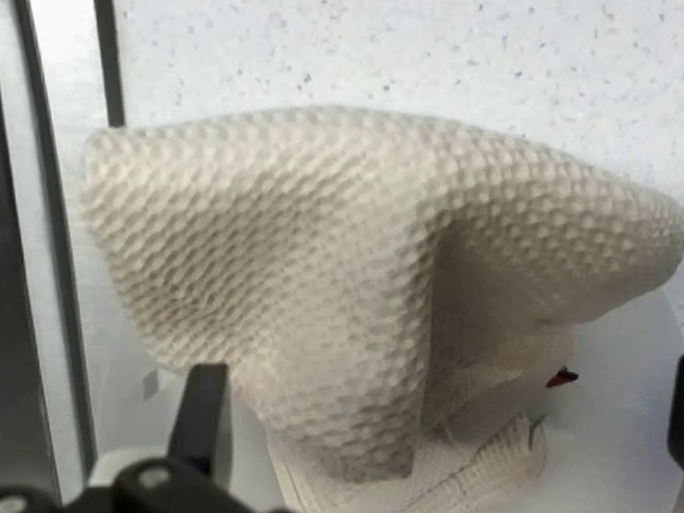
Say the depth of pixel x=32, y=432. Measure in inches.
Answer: It's about 17.9 inches away.
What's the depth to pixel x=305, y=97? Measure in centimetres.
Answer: 33.5 centimetres from the camera.
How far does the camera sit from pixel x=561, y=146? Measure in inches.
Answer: The depth is 13.4 inches.
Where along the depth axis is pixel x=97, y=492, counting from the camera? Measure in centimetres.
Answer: It's 11.7 centimetres away.
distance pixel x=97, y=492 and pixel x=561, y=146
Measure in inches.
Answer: About 10.5 inches, straight-line.
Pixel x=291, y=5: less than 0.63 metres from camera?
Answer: yes
